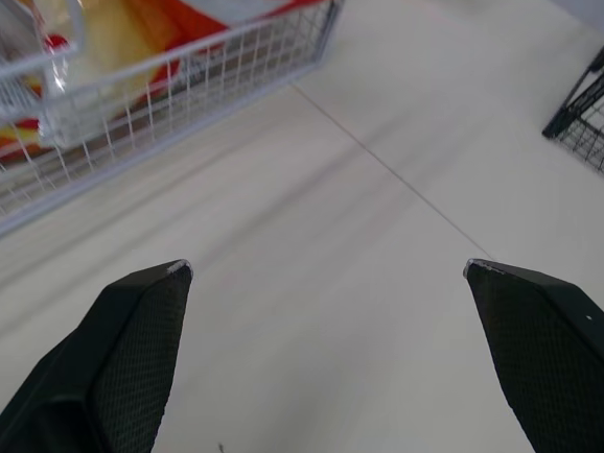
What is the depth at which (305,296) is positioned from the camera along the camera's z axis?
0.758ft

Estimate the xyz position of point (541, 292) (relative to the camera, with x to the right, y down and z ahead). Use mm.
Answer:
(44, 12, 74)

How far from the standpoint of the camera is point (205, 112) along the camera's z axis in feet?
0.910

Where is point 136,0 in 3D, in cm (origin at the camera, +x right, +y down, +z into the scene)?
(-7.9, -10.8, 19.4)

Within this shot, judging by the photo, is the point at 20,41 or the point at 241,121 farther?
the point at 241,121

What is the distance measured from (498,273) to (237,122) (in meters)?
0.231

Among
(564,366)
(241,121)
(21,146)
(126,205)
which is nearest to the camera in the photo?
(564,366)

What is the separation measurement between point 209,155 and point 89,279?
10.6cm

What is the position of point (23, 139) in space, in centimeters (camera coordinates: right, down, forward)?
(-13.6, -4.3, 19.7)

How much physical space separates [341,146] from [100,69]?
0.543ft

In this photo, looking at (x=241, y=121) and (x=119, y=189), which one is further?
(x=241, y=121)

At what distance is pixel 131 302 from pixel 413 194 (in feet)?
0.843

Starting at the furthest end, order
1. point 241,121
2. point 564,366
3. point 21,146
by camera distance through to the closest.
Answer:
1. point 241,121
2. point 21,146
3. point 564,366

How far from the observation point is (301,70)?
325mm

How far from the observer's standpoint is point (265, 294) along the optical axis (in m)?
0.226

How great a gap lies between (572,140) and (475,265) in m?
0.360

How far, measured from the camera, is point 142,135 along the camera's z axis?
9.94 inches

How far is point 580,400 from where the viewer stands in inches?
2.49

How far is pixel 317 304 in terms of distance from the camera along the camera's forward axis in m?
0.230

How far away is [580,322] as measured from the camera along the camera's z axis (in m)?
0.067

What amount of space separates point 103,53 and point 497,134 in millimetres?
313

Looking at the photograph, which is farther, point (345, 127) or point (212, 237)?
point (345, 127)

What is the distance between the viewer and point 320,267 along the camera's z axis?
244 mm
